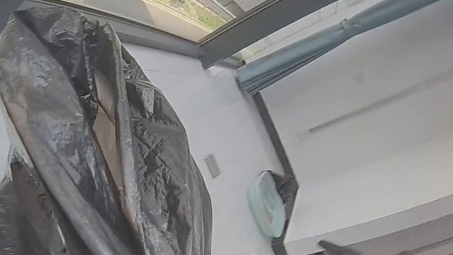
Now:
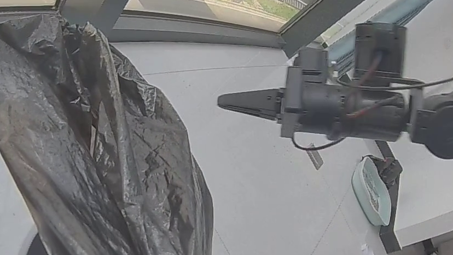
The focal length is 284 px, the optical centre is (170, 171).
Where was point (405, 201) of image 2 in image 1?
[298, 216]
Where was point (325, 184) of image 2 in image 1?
[220, 193]
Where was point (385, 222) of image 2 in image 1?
[277, 234]
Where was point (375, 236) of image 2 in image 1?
[266, 246]
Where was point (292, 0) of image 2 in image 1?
[224, 13]
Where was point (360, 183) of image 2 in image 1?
[256, 196]
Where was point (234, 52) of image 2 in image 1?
[151, 53]
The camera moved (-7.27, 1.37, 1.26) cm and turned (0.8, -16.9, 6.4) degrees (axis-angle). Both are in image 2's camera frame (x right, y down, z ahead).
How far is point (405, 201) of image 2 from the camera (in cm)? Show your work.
Same point in image 1: (298, 216)
Lens distortion: too large to triangulate
Estimated depth ≈ 158.3 cm
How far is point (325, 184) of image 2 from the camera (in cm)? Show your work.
Same point in image 1: (220, 193)
Lens distortion: too large to triangulate
Estimated depth ≈ 124.1 cm
